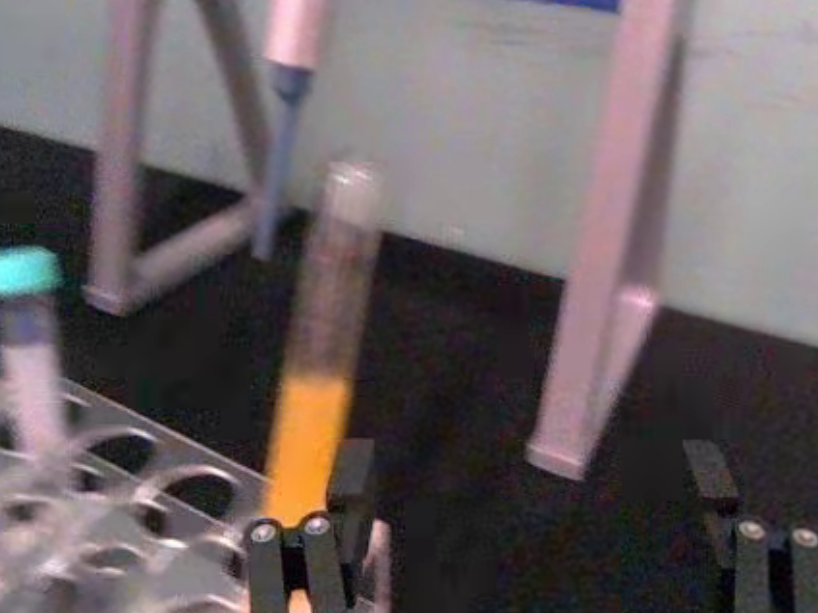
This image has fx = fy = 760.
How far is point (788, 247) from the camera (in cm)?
45.2
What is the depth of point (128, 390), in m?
0.381
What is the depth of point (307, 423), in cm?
21.6
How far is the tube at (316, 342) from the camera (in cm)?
20.9
